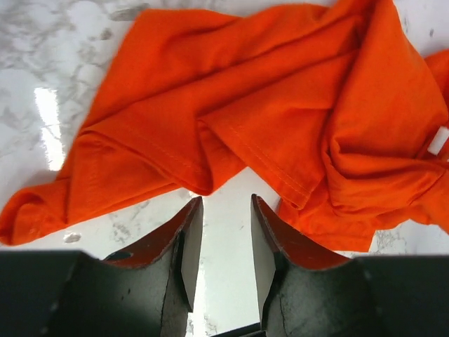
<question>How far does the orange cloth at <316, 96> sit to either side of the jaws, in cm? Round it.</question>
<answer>7 cm to the right</answer>
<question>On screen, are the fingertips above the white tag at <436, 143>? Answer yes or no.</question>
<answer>No</answer>
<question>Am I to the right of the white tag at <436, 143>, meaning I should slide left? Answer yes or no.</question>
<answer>No</answer>
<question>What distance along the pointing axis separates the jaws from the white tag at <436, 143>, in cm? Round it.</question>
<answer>11 cm</answer>
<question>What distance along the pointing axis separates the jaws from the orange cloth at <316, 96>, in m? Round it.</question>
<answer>0.10 m</answer>
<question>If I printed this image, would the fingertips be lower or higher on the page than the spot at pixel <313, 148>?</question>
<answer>Lower</answer>
